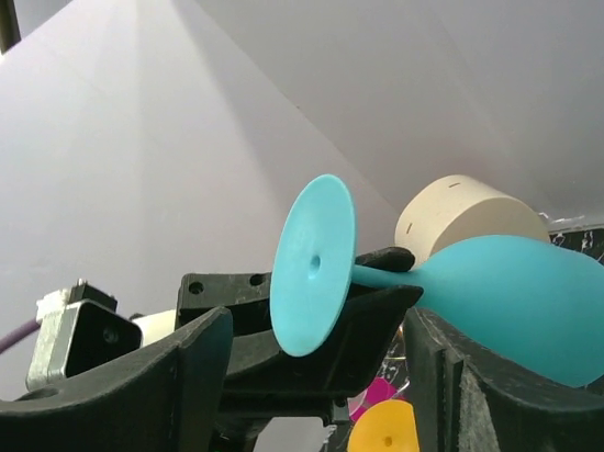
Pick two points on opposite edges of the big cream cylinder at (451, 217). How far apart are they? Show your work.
Real size ≈ 23.7 cm
Opposite edges: (397, 227), (525, 204)
Size in pixels = √((525 - 397)² + (227 - 204)²) = 130 px
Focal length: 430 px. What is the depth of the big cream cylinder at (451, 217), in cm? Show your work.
Depth = focal length × real size / size in pixels = 430 × 23.7 / 130 = 78.4 cm
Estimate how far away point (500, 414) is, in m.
0.068
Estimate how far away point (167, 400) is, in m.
0.089
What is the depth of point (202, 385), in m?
0.113
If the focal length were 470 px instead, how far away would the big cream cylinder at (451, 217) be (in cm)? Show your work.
Depth = focal length × real size / size in pixels = 470 × 23.7 / 130 = 85.7 cm
